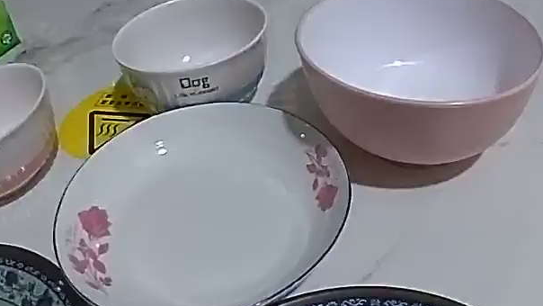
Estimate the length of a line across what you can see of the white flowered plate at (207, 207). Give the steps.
Actual size ≈ 17.1 cm
Edge pixels: (69, 280), (333, 147)
Size in pixels = √((333 − 69)² + (280 − 147)²) = 296 px
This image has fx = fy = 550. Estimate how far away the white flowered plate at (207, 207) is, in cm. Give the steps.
Depth = focal length × actual size / size in pixels = 550 × 17.1 / 296 = 31.8 cm
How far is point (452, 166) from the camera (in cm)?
34.8
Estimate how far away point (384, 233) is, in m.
0.32
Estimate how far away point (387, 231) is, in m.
0.32
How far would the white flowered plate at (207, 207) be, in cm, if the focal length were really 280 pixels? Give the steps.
Depth = focal length × actual size / size in pixels = 280 × 17.1 / 296 = 16.2 cm
